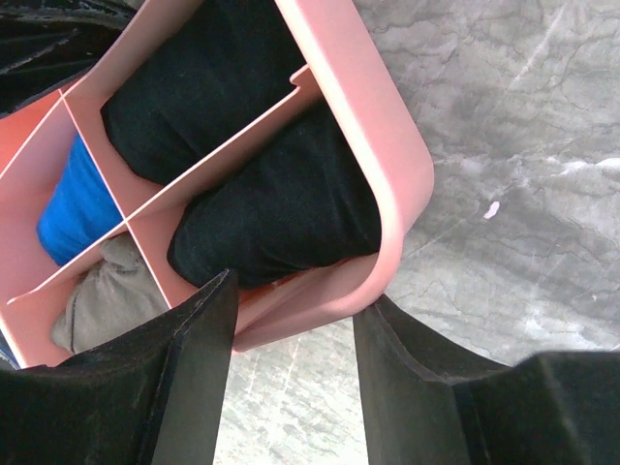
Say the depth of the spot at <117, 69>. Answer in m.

0.171m

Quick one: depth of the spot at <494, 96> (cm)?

15.9cm

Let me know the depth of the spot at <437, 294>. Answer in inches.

7.5in

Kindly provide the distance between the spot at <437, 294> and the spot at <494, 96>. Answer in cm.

8.7cm

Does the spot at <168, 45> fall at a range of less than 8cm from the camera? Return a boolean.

False

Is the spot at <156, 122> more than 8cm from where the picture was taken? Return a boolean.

True

